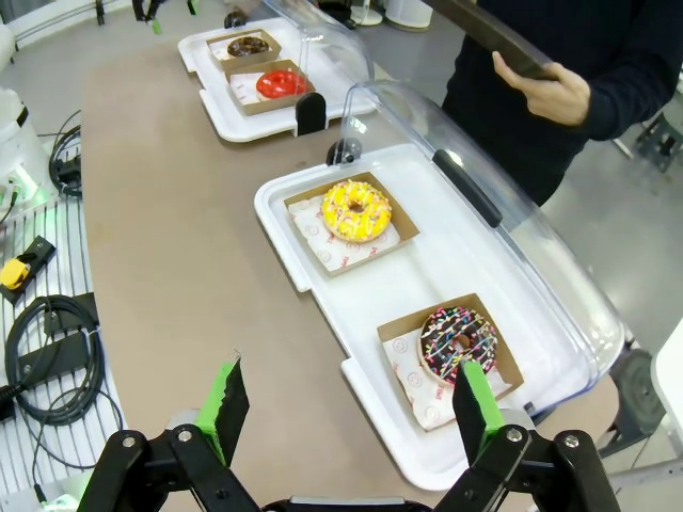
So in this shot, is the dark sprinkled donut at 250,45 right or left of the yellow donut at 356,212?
left

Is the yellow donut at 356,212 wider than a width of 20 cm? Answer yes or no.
no

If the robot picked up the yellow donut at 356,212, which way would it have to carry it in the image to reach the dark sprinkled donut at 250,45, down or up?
up

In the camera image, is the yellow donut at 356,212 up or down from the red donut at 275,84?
down

